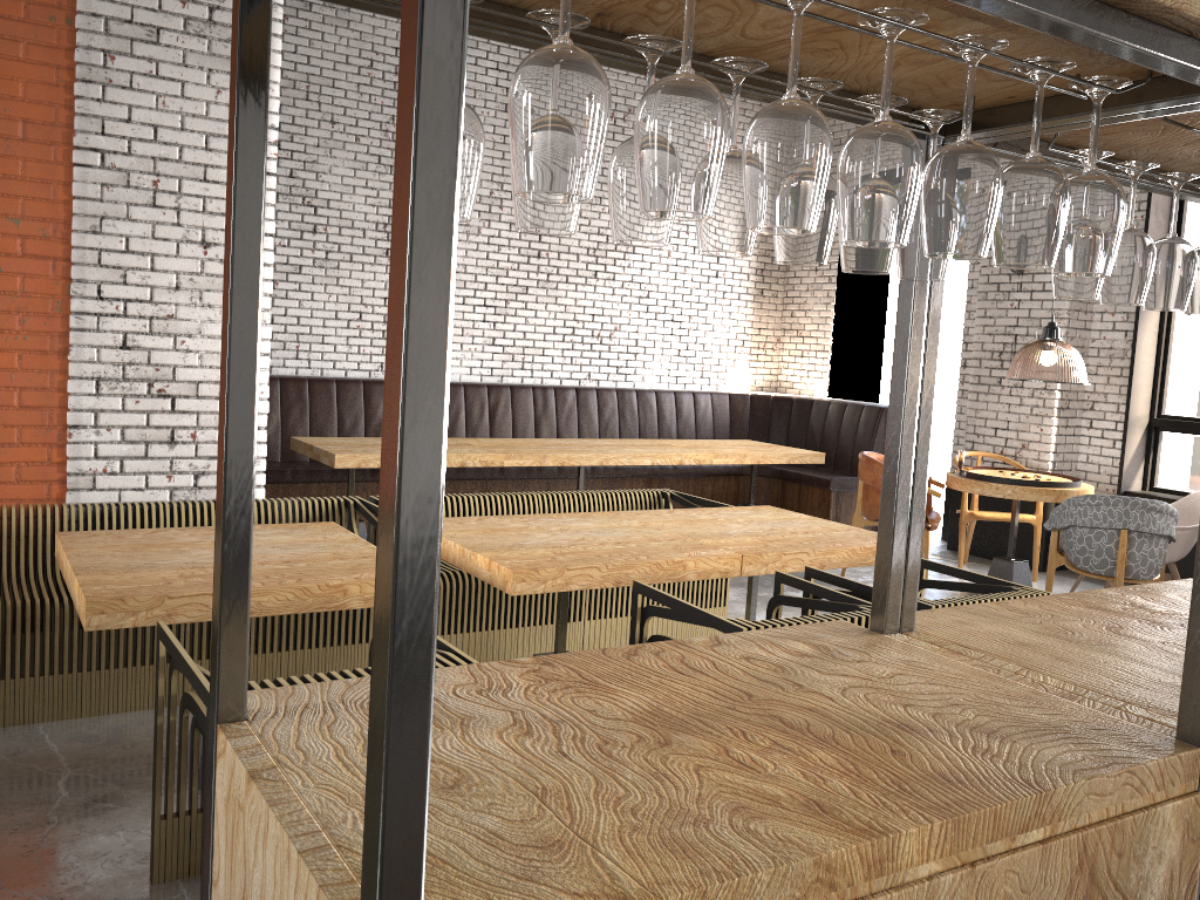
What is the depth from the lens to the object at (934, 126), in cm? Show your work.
Edges: (951, 109), (934, 276)
Actual span across the view ≈ 27.5 cm
Span in pixels = √((951 - 934)² + (276 - 109)²) = 168 px
Focal length ≈ 1040 px
Depth = focal length · actual span / span in pixels = 1040 · 27.5 / 168 = 170.2 cm
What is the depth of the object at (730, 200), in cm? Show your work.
Edges: (738, 57), (725, 256)
Actual span across the view ≈ 28.5 cm
Span in pixels = √((738 - 725)² + (256 - 57)²) = 199 px
Depth = focal length · actual span / span in pixels = 1040 · 28.5 / 199 = 148.9 cm
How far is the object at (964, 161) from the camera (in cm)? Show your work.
Edges: (969, 35), (958, 258)
Actual span across the view ≈ 28.5 cm
Span in pixels = √((969 - 958)² + (258 - 35)²) = 223 px
Depth = focal length · actual span / span in pixels = 1040 · 28.5 / 223 = 132.9 cm
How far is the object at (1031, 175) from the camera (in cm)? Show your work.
Edges: (1046, 57), (1023, 270)
Actual span across the view ≈ 28.8 cm
Span in pixels = √((1046 - 1023)² + (270 - 57)²) = 214 px
Depth = focal length · actual span / span in pixels = 1040 · 28.8 / 214 = 140.0 cm
